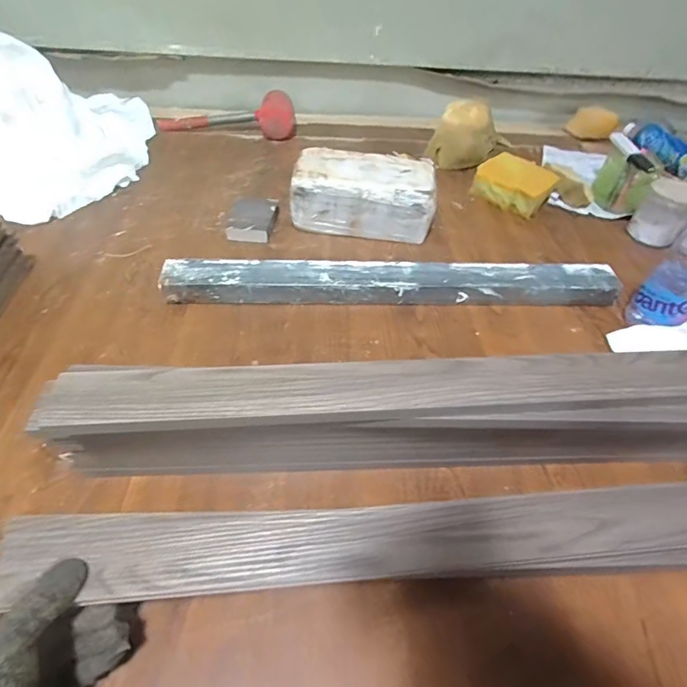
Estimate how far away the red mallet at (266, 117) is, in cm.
98.1
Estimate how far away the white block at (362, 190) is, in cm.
74.0
